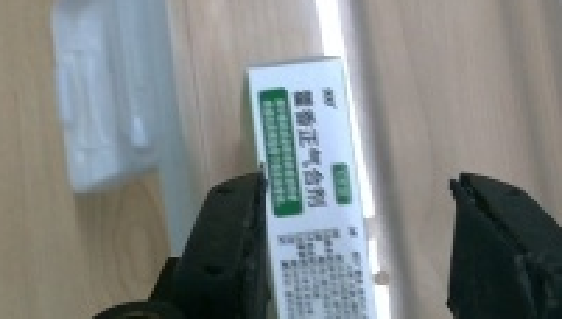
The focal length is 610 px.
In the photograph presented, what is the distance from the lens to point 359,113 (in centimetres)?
27.0

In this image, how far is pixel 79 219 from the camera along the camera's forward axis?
0.258 m

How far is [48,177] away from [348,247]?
0.486 feet

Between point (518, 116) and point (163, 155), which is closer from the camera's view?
point (163, 155)

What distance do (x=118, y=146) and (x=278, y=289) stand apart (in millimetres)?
66

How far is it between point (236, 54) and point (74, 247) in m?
0.108

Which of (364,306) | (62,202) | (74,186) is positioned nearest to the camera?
(364,306)

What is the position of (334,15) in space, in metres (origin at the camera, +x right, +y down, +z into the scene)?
(0.024, -0.065, 0.278)

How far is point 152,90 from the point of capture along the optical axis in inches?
6.61

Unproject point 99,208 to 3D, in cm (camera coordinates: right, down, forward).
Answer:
(-7.6, 2.1, 25.9)

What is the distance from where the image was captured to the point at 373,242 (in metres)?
0.261

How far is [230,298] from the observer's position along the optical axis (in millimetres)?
74

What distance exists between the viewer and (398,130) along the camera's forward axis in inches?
10.63

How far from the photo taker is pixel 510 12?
0.281 m

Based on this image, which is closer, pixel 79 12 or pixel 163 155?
pixel 163 155

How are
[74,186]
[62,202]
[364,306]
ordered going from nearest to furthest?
[364,306] < [74,186] < [62,202]

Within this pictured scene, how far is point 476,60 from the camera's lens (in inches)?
10.90

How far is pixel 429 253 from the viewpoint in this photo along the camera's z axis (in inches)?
10.29

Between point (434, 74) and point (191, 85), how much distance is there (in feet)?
0.358

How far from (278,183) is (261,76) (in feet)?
0.103

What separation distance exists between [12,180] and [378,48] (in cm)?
16.8

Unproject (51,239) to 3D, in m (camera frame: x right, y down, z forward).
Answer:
(-0.095, 0.033, 0.256)

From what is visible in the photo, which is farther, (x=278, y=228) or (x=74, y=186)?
(x=74, y=186)
